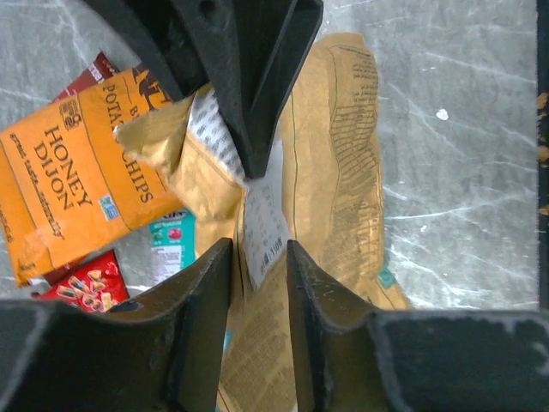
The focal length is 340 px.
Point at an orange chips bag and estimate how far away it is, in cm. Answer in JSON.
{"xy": [75, 193], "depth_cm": 35.3}
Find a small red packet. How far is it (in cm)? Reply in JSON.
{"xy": [94, 287], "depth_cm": 36.7}
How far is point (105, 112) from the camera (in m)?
0.346
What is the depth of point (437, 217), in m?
0.298
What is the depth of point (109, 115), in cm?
34.4
